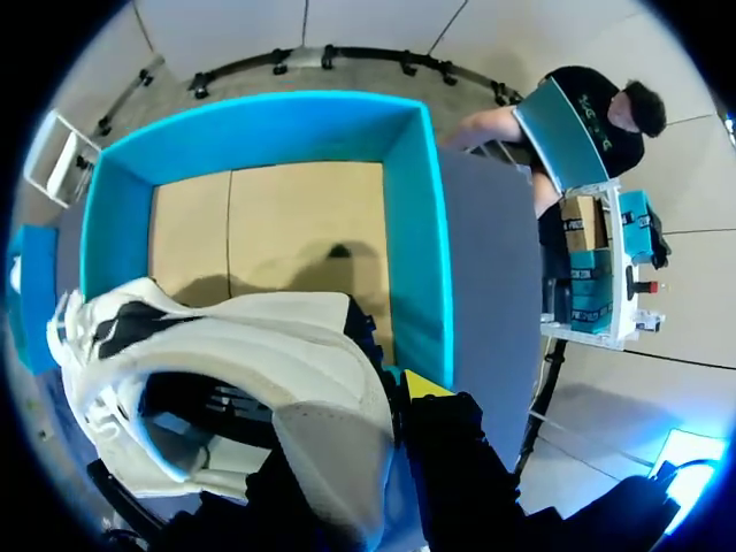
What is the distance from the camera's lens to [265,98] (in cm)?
14.4

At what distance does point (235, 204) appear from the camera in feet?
0.85

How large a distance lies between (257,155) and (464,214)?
30.8cm

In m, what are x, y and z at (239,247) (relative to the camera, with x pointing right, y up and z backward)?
(-0.181, 0.044, -0.264)

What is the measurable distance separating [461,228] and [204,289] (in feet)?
1.24

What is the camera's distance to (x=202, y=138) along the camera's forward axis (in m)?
0.17

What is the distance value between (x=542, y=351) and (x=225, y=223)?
6.497ft

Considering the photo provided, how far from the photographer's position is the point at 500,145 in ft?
4.10

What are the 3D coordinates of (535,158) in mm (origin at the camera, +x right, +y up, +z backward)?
(595, 490, -723)

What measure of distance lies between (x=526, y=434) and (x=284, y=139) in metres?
2.25

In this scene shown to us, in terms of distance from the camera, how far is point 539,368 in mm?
1502

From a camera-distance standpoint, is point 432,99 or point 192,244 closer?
point 192,244

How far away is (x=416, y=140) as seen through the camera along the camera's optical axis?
0.20m

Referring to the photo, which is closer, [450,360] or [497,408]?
[450,360]

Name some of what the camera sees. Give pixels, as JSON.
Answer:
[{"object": "white shoe", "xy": [266, 358]}]

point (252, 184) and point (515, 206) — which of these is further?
point (515, 206)

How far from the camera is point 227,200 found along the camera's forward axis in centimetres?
25.5

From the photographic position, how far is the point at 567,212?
95.5 cm
